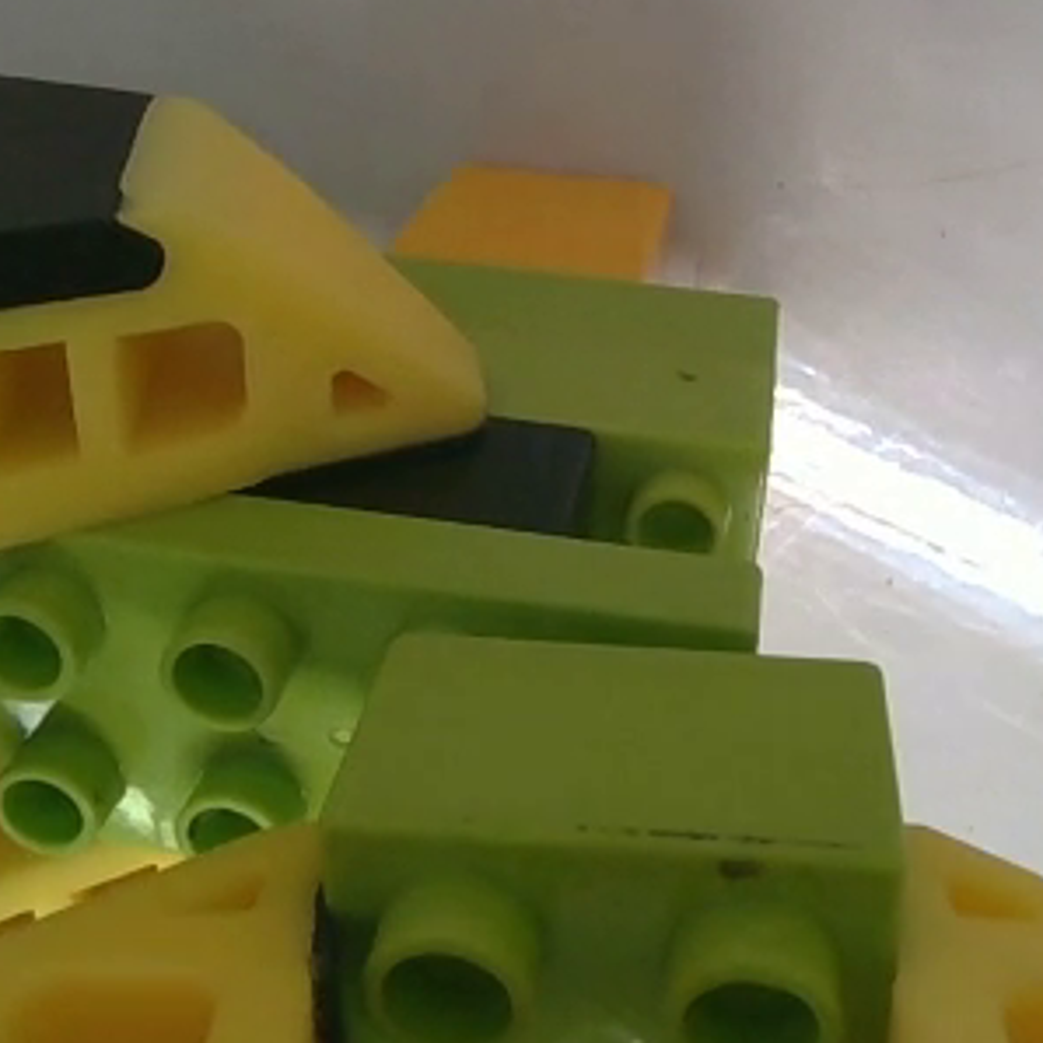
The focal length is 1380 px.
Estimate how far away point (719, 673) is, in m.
0.09
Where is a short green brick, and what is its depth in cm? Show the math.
Location: (617, 862)
Edge pixels: (337, 941), (894, 941)
Size in the image = 894 - 337 = 557 px
Actual size: about 3.0 cm
Depth = focal length * actual size / size in the image = 1380 * 3.0 / 557 = 7.4 cm
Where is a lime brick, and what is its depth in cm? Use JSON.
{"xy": [656, 369], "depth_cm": 13.6}
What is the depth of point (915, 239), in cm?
19.5
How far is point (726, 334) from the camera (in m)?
0.14
